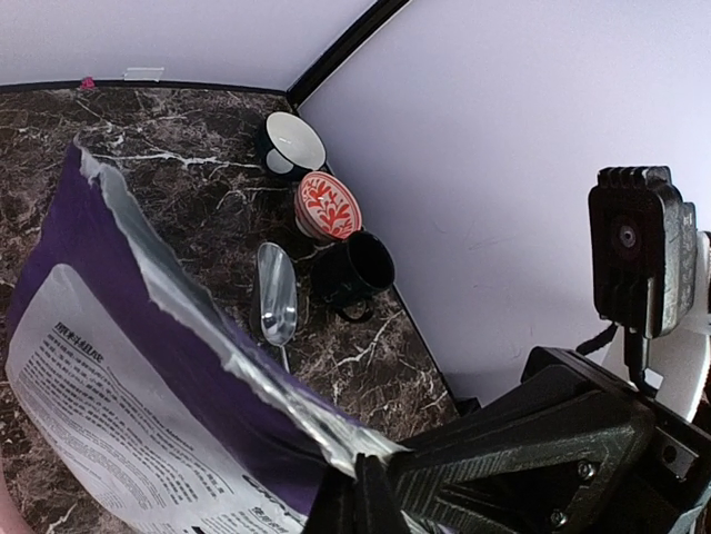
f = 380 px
Query: Which is more close to camera, the red-patterned cup @ (330, 207) or the surface at (333, 358)? Tell me briefly.
Result: Going with the surface at (333, 358).
Query: Find the real distance, not the image one, between the surface at (586, 248) and the red-patterned cup @ (330, 207). In meters, please. Answer in a sentence.
Result: That's roughly 0.414 m.
Query: Distance between the surface at (650, 230) and the surface at (360, 270) please
In meters, please. Tell me briefly.
Result: Close to 0.464 m.
Query: Tell me the distance from the camera to the surface at (360, 270). In meters, please. Tell me briefly.
Result: Somewhere near 0.547 m.
Query: The surface at (271, 134) from the surface at (333, 358), distance (meters)? Tell me briefly.
Result: Approximately 0.325 m.
Query: How far is the surface at (271, 134) from where the picture was taken (meters)? Answer in a sentence.
Result: I'd say 0.515 m.
